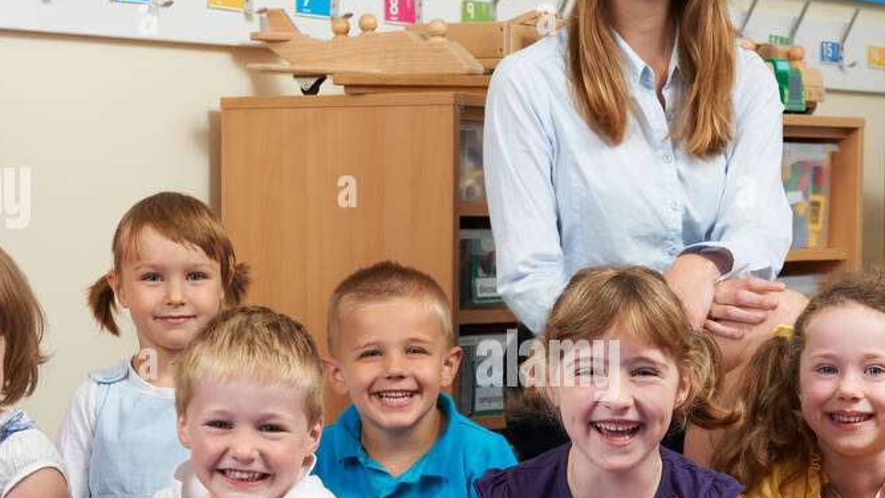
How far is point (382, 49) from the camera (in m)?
2.447
